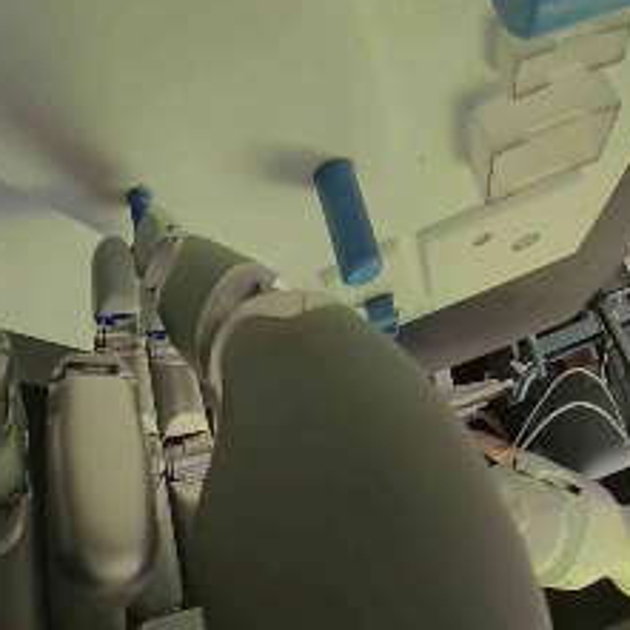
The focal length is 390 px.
| the point at (x=35, y=252) observed depth | 14.1 centimeters |
| camera-to-point at (x=315, y=269) distance | 23.7 centimeters |
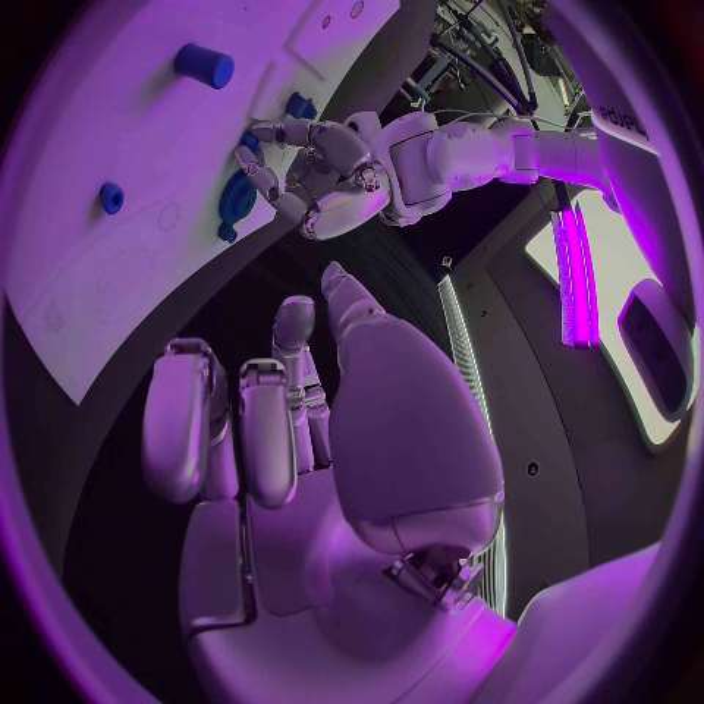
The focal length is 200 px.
| the point at (x=421, y=311) observed depth | 200.3 centimeters |
| camera-to-point at (x=486, y=313) distance | 187.4 centimeters |
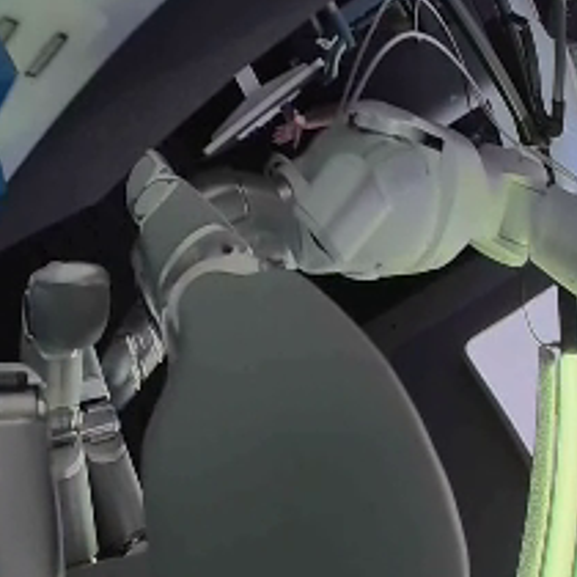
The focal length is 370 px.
| the point at (x=48, y=9) observed depth | 11.1 centimeters |
| camera-to-point at (x=50, y=199) distance | 37.4 centimeters |
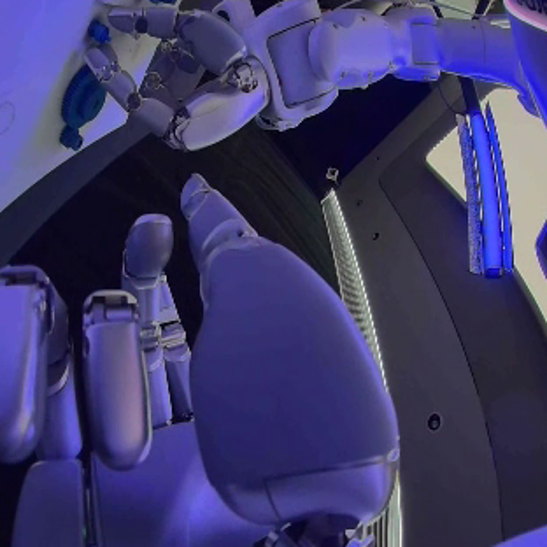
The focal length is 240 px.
| the point at (x=418, y=191) observed depth | 207.8 centimeters |
| camera-to-point at (x=37, y=53) distance | 8.0 centimeters |
